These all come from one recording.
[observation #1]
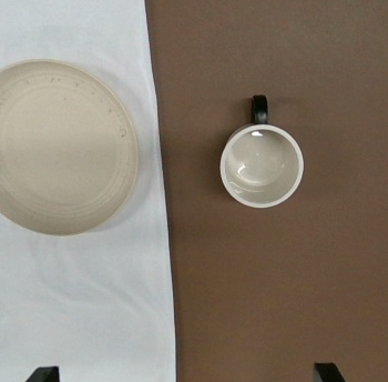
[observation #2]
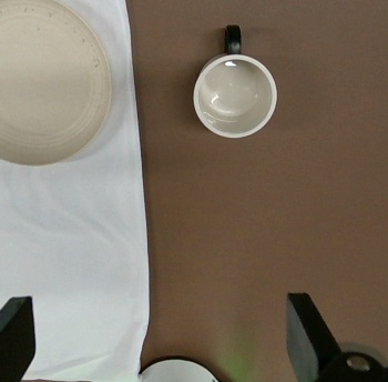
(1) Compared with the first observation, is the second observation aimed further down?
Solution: Yes
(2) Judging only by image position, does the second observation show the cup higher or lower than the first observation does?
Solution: Higher
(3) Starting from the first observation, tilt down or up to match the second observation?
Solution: Down
